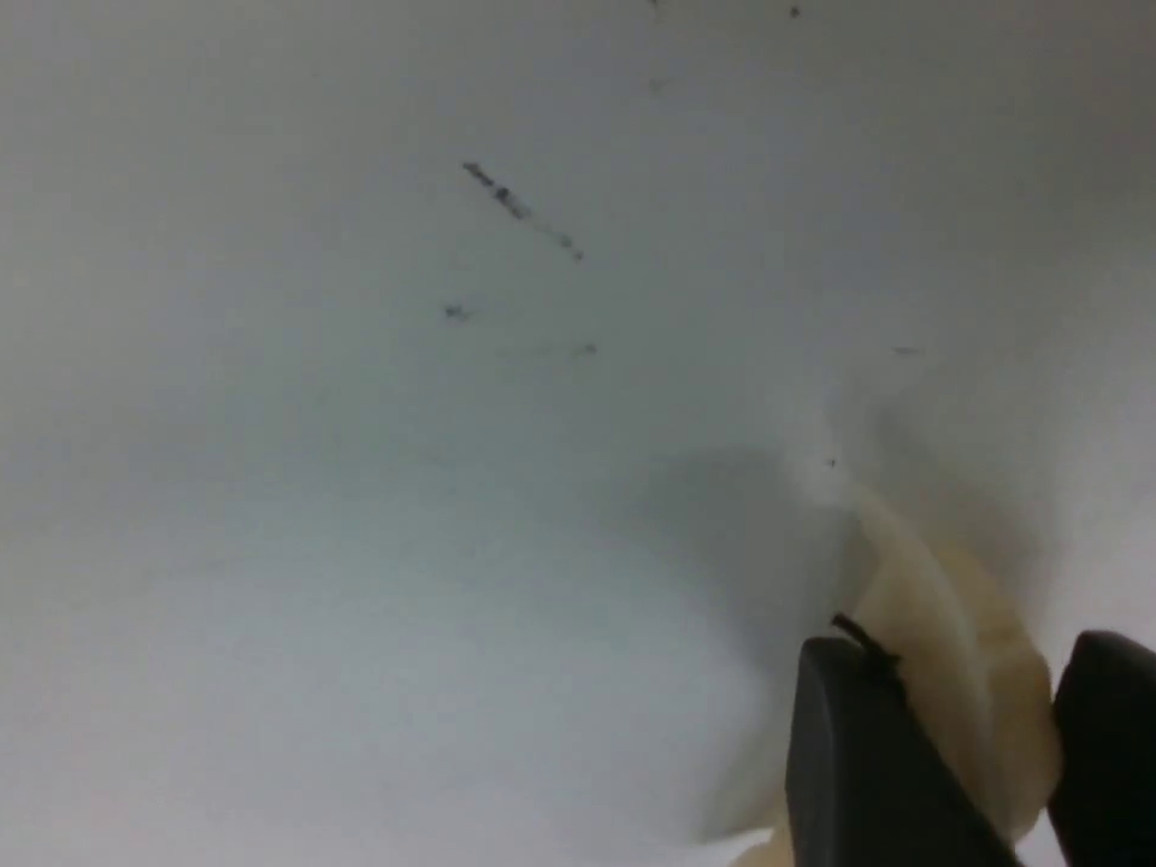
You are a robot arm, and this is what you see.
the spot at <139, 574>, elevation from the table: 0.0 inches
